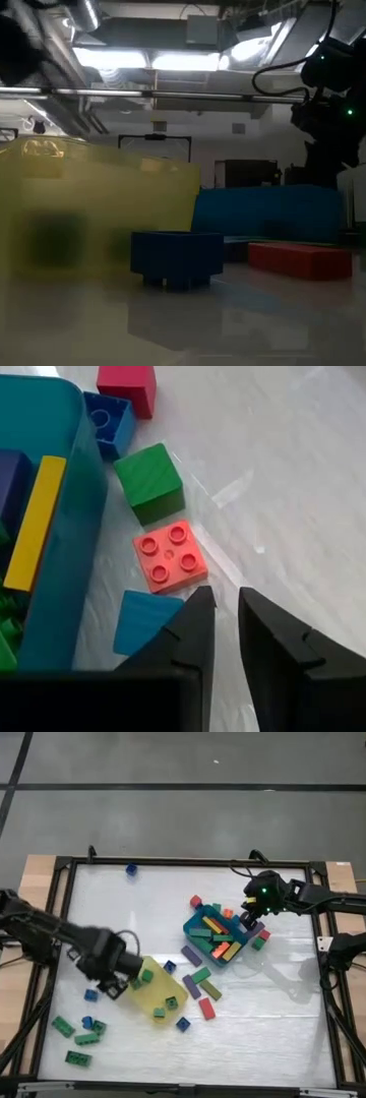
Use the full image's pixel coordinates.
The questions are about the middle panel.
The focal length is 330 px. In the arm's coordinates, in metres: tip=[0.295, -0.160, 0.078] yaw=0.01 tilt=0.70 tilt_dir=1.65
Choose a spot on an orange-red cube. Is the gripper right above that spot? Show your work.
Orange-red cube: pixel (168, 557)
Going straight down, the gripper lands at: (217, 630)
Gap right in the image ≈ -0.026 m
Gap up in the image ≈ 0.036 m
Image right, in the arm's axes = (cos(yaw), sin(yaw)) = (cos(0.01), sin(0.01)) = (1.000, 0.010)
Image up, in the arm's axes = (-sin(yaw), cos(yaw)) = (-0.010, 1.000)
Move = gap right × image right + gap up × image up = -0.026 × (1.000, 0.010) + 0.036 × (-0.010, 1.000) = (-0.026, 0.036) m
New position = tip + move = (0.295, -0.160) + (-0.026, 0.036) = (0.269, -0.124) m
Distance to move = √((-0.026)² + 0.036²) = 0.044 m
Lined up (within 0.02 m)? 0.044 ≥ 0.02, so no
